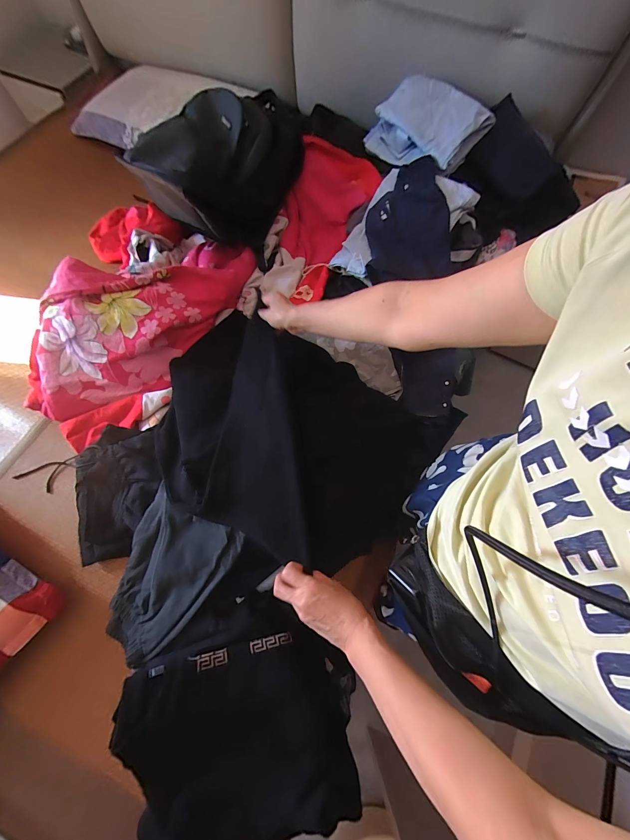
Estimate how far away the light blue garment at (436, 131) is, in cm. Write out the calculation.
Edge pixels: (378, 104), (467, 155)
Real size ≈ 27.9 cm
Size in the image = √((467 − 378)² + (155 − 104)²) = 103 px
Focal length ≈ 300 px
Depth = focal length × real size ÷ size in the image = 300 × 27.9 ÷ 103 = 81.3 cm
